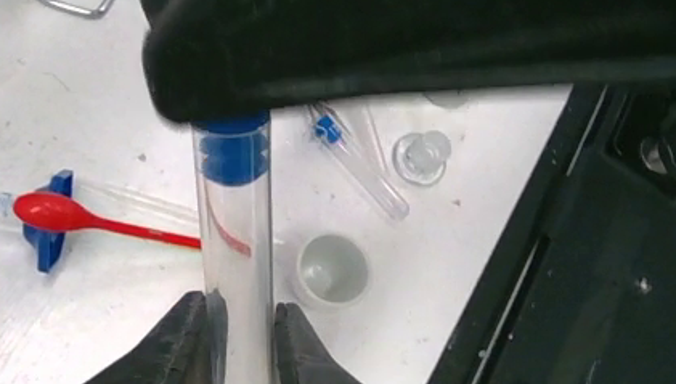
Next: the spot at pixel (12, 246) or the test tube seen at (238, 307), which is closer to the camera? Pretty sure it's the test tube seen at (238, 307).
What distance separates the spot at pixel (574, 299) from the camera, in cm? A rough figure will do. Somewhere near 49 cm.
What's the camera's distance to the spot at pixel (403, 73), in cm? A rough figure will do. Close to 10 cm.
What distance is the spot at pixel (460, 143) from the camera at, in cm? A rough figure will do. I'd say 50 cm.
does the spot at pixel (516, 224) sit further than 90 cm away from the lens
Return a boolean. false
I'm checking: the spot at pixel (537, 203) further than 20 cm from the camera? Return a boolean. true
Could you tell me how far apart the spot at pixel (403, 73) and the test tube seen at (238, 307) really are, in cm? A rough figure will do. Around 5 cm.
